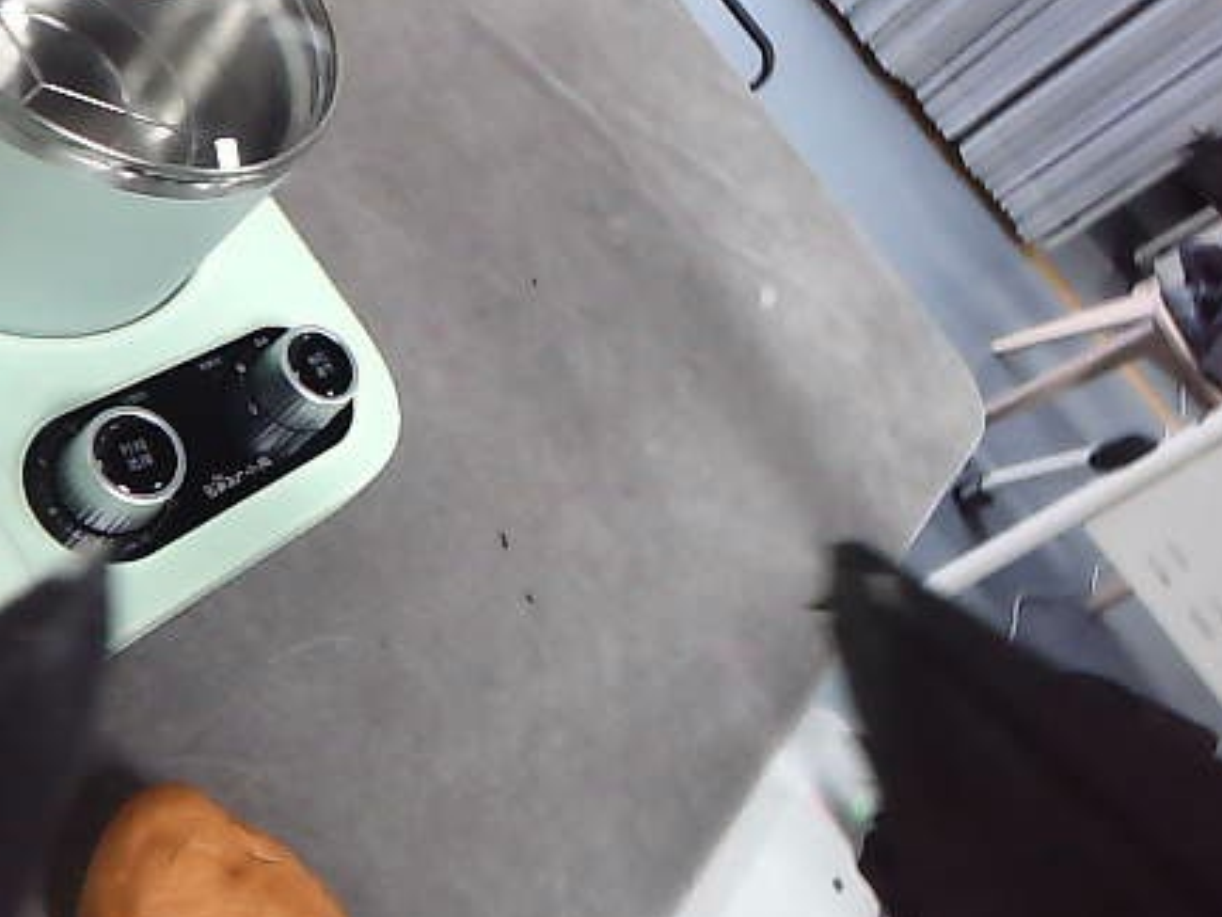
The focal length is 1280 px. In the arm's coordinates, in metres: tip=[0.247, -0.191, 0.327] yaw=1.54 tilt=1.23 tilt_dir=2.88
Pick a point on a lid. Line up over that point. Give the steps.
Lid: at (114, 4)
Spot straight below the gripper: below the image
Offset right in the image ~ -0.037 m
Offset up in the image ~ 0.264 m
Image right, in the arm's axes = (cos(yaw), sin(yaw)) = (cos(1.54), sin(1.54)) = (0.031, 1.000)
Image up, in the arm's axes = (-sin(yaw), cos(yaw)) = (-1.000, 0.031)
Move = offset right * image right + offset up * image up = -0.037 * (0.031, 1.000) + 0.264 * (-1.000, 0.031) = (-0.265, -0.029) m
Goal = tip + move = (0.247, -0.191) + (-0.265, -0.029) = (-0.018, -0.220) m
Length of the move = sqrt((-0.265)**2 + (-0.029)**2) = 0.267 m
Lined up to begin with (within 0.02 m)? 0.267 >= 0.02, so no
